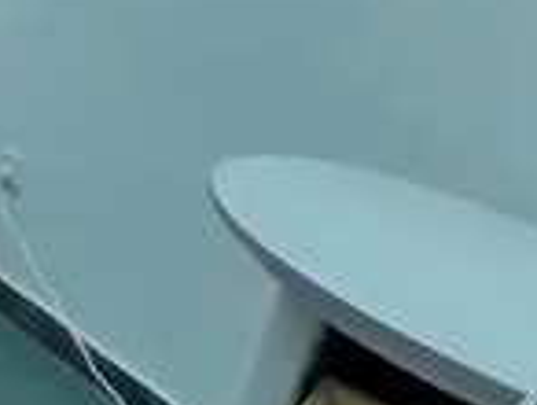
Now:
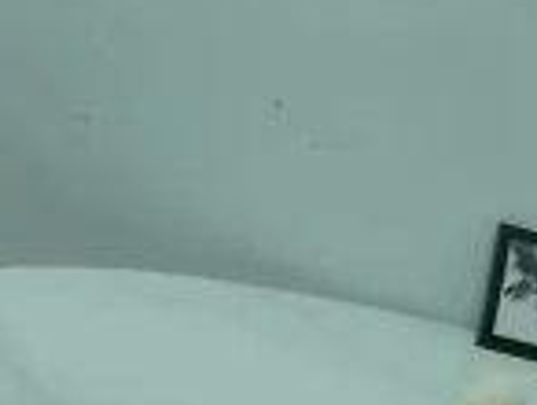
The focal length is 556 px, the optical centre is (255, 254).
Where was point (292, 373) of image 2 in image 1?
out of view
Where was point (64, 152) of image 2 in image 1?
[400, 102]
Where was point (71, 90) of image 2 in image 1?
[414, 52]
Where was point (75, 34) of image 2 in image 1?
[422, 8]
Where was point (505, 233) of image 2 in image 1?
out of view
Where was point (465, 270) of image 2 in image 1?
out of view
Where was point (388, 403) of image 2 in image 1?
out of view
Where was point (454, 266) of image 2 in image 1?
out of view
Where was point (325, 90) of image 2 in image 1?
out of view
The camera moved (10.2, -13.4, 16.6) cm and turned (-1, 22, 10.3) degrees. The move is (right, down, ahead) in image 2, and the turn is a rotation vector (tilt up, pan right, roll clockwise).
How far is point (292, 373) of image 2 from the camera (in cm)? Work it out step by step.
Match in image 1: out of view, so can't triangulate
Depth ~ 47.4 cm
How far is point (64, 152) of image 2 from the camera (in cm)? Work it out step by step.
Match in image 1: (400, 102)
Lens distortion: too large to triangulate
Depth ~ 72.7 cm
